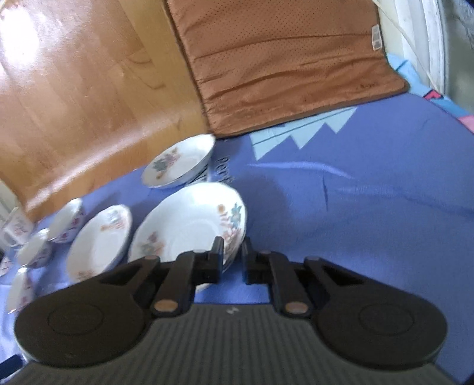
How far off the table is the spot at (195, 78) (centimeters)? ~9.3 centimeters.
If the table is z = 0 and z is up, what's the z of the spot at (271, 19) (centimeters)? ~14.7 centimeters.
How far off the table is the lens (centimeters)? ~14.1 centimeters.
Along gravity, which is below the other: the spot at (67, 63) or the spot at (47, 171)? The spot at (47, 171).
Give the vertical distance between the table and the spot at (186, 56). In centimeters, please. ~13.6 centimeters.
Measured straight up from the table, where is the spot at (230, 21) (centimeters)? ~16.4 centimeters.
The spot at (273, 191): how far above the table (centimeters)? ~0.0 centimeters.
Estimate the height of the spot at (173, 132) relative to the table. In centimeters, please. ~1.8 centimeters.
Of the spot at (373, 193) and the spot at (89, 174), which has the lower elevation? The spot at (373, 193).
